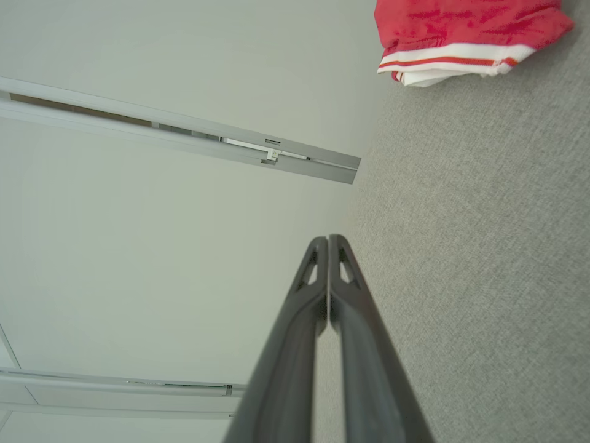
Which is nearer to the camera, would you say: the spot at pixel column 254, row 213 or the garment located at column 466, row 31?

The garment located at column 466, row 31, it seems.

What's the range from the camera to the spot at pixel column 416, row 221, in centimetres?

24.6 cm or so.

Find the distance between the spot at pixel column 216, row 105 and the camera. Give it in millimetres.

Close to 689 mm.

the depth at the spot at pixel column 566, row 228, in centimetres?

I'd say 13.0 cm.

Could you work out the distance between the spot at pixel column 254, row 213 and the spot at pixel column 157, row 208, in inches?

About 9.8 in.

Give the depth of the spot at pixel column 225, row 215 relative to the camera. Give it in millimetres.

837 mm from the camera.

